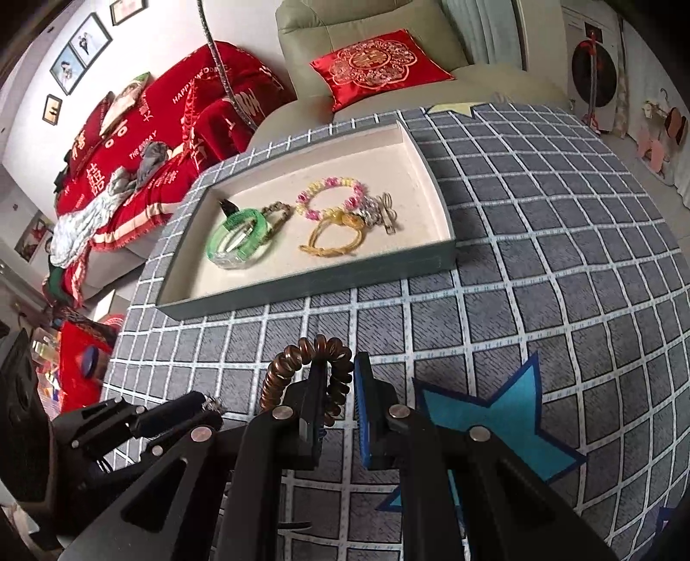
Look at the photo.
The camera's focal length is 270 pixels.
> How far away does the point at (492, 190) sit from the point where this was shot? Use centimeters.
21.0
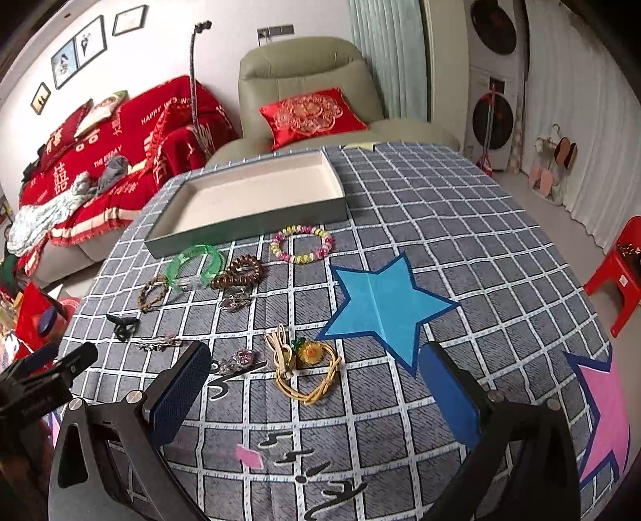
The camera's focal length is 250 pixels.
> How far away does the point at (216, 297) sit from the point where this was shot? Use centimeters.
24.9
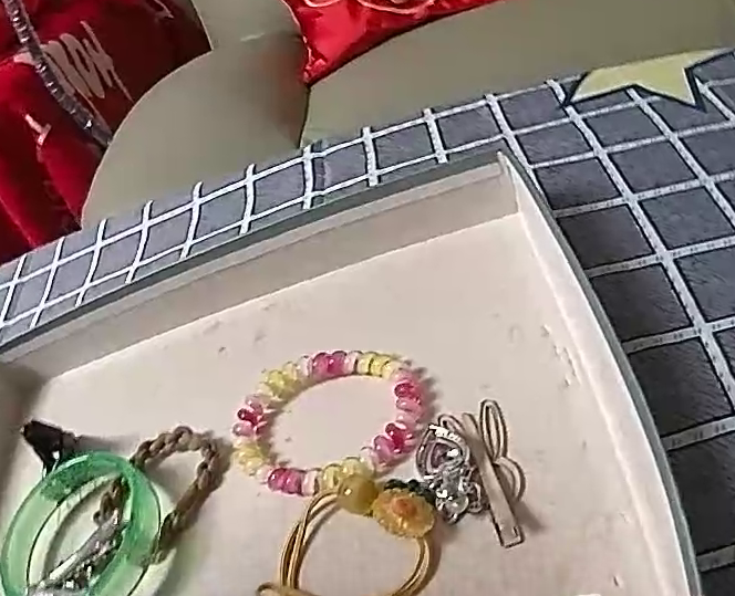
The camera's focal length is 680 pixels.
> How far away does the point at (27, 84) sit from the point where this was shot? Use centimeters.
81.3
